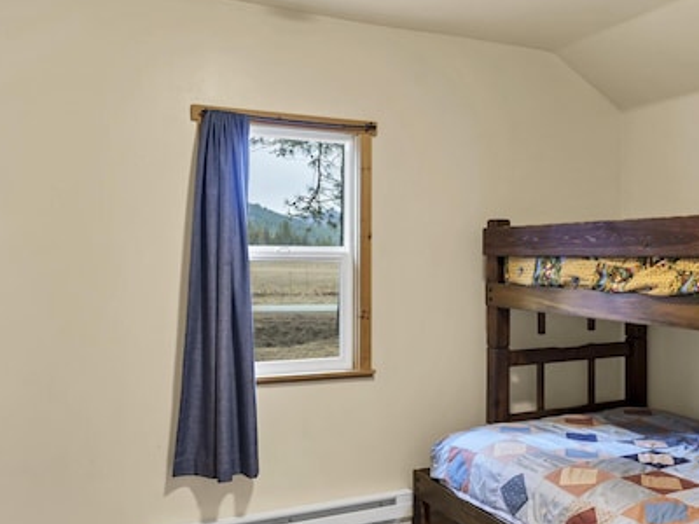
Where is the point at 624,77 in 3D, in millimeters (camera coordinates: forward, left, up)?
(3472, -1411, 944)

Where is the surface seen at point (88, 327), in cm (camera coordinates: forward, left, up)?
(276, 102, -26)

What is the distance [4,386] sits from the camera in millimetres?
2658

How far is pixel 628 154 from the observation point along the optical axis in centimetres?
375

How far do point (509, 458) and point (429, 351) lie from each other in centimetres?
78

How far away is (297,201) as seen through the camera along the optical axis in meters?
3.19

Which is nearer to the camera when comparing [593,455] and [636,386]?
[593,455]

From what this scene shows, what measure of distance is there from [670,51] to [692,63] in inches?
4.8

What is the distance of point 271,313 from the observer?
3137 mm

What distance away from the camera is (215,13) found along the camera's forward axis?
2.95 m

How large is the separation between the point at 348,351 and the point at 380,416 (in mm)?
336

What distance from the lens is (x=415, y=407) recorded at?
3277mm

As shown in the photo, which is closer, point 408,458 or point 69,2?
point 69,2

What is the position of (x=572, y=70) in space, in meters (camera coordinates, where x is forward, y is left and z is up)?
(3.65, -1.20, 1.03)

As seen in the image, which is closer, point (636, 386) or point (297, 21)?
point (297, 21)

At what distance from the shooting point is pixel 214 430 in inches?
110

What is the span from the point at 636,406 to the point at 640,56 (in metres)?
1.81

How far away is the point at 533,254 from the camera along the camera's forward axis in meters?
2.99

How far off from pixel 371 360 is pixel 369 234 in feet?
1.91

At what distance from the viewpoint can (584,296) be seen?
105 inches

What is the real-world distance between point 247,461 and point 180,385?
42 centimetres
